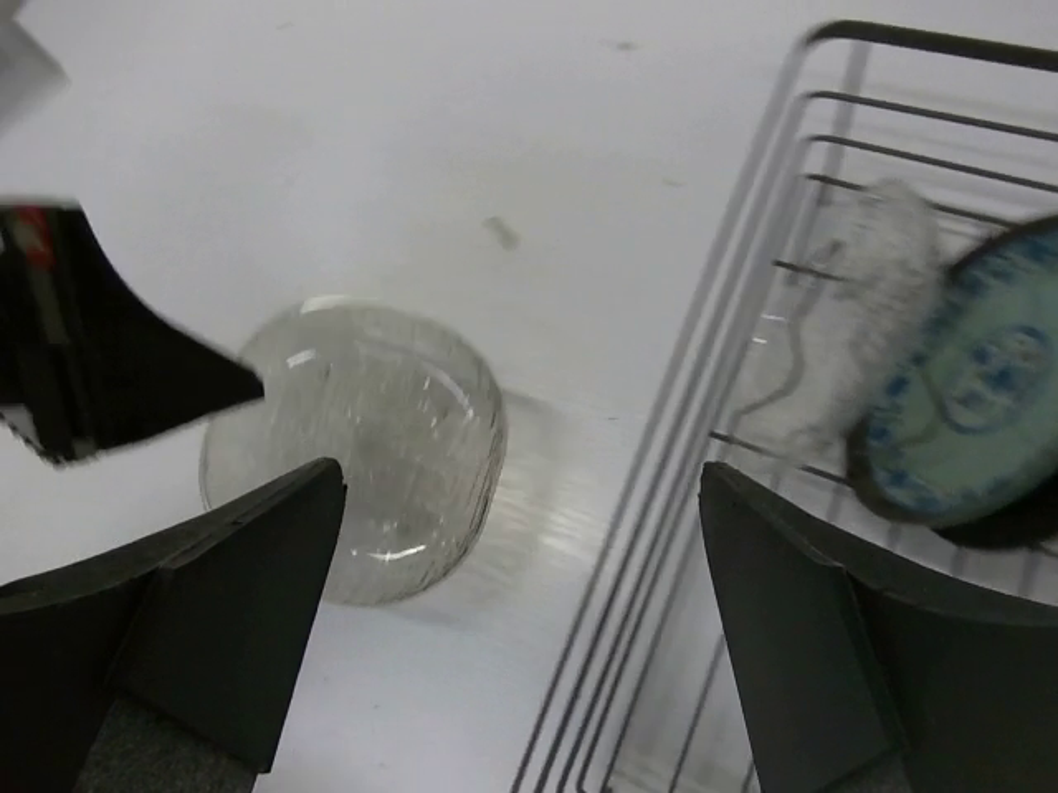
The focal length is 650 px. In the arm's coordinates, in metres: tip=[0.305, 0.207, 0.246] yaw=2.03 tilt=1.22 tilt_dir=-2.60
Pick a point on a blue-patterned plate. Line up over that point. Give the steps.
Blue-patterned plate: pixel (977, 397)
Where the gripper would land: (622, 561)
Error right in the image ~ 0.166 m
Error up in the image ~ 0.061 m
Image right, in the arm's axes = (cos(yaw), sin(yaw)) = (cos(2.03), sin(2.03)) = (-0.443, 0.896)
Image up, in the arm's axes = (-sin(yaw), cos(yaw)) = (-0.896, -0.443)
Move = error right * image right + error up * image up = 0.166 * (-0.443, 0.896) + 0.061 * (-0.896, -0.443) = (-0.128, 0.122) m
New position = tip + move = (0.305, 0.207) + (-0.128, 0.122) = (0.177, 0.329) m
Distance to move = sqrt((-0.128)**2 + 0.122**2) = 0.177 m
Lined up before the move (within 0.02 m)? 0.177 >= 0.02, so no
